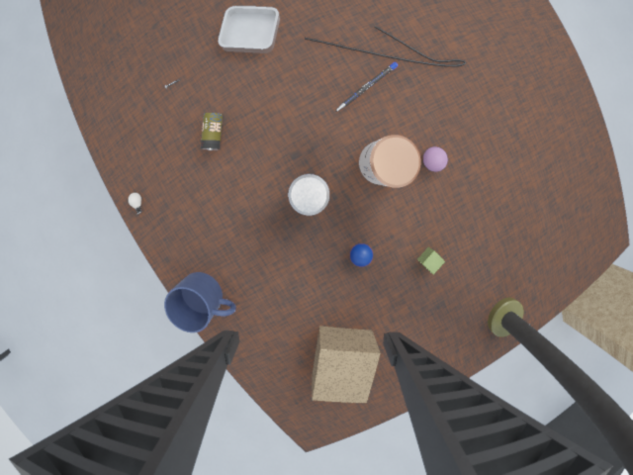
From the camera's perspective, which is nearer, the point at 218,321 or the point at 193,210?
the point at 193,210

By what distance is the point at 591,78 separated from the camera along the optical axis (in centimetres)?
119.3

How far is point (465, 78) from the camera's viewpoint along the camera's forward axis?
471mm

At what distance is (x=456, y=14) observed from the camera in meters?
0.440

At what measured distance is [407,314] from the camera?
568mm

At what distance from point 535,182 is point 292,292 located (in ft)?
1.796

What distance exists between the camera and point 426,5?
17.24 inches

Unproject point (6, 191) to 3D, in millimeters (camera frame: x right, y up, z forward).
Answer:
(-2160, 320, 1309)

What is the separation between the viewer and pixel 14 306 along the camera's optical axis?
149.5 cm

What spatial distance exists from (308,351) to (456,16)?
73.8 centimetres

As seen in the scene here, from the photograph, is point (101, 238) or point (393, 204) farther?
point (101, 238)

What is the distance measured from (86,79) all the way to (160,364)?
1624mm

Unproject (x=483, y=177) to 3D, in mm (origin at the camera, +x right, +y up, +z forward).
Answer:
(317, 114, 511)

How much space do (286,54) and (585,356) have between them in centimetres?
280.7

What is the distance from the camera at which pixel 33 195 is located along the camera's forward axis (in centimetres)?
132.4

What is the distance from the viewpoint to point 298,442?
0.646 metres

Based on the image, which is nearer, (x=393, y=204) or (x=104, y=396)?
(x=393, y=204)
